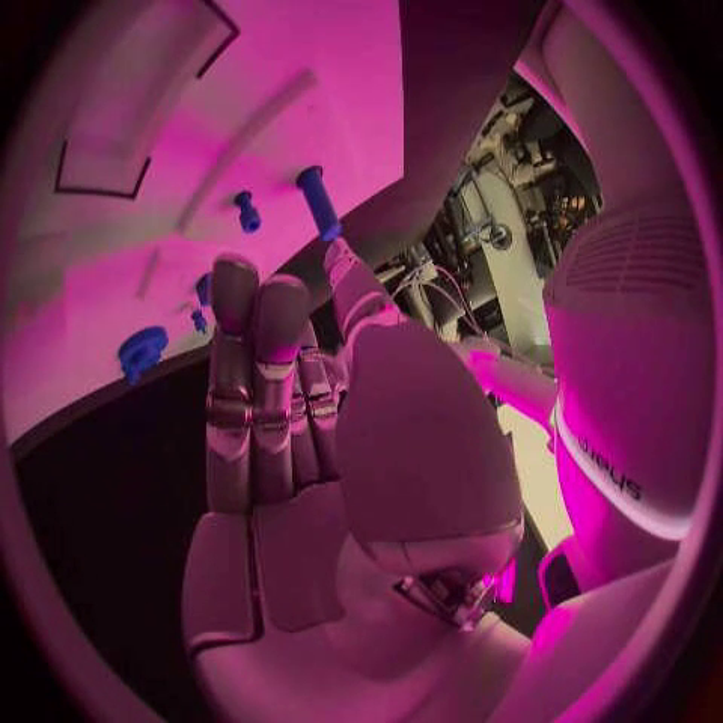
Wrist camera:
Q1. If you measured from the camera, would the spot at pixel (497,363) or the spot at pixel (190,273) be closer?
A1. Should be the spot at pixel (190,273).

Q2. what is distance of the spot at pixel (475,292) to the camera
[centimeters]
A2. Depth: 138.1 centimeters.

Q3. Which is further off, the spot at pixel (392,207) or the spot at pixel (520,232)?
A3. I think the spot at pixel (520,232).

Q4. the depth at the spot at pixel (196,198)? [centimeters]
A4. 8.1 centimeters, roughly.

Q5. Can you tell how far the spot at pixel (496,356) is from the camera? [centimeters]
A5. Its depth is about 43.5 centimeters.

